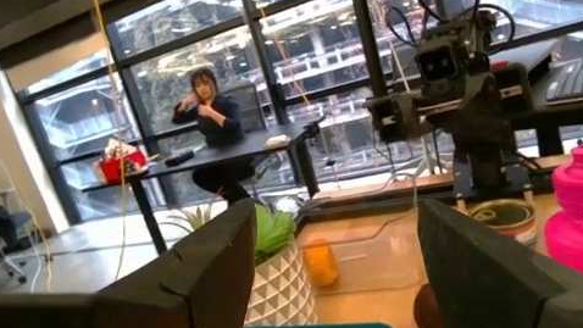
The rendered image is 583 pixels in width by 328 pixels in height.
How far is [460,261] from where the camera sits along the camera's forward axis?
0.082 meters

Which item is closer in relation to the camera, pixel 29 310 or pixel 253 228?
pixel 29 310

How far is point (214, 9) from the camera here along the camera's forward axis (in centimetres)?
307.2

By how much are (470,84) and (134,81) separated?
3.501m

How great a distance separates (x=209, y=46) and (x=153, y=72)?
603mm

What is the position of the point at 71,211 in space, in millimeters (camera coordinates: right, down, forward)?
(-2291, 492, 4146)

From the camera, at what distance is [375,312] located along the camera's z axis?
1.740ft

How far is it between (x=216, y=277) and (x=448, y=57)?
0.471 m

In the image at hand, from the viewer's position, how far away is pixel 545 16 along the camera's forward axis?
2414 millimetres

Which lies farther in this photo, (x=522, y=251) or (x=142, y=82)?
(x=142, y=82)

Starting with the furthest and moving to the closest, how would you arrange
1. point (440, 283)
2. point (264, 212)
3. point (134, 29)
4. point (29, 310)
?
point (134, 29) > point (264, 212) > point (440, 283) > point (29, 310)

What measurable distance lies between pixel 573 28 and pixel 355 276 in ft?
8.568

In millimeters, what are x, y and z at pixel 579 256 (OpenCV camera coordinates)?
(223, 72, 302)

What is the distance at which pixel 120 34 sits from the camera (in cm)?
340.4

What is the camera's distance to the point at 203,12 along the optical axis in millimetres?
3113

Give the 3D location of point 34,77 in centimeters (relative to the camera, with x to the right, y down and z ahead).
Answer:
(-239.1, -80.8, 365.4)

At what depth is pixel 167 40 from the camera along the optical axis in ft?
10.783

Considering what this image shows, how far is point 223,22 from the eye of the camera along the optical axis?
3076mm

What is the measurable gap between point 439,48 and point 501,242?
441mm

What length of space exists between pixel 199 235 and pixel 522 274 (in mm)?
60

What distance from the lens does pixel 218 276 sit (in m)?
0.074

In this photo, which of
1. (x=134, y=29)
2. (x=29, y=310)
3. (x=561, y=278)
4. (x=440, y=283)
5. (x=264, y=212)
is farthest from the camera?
(x=134, y=29)

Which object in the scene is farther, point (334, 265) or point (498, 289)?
point (334, 265)
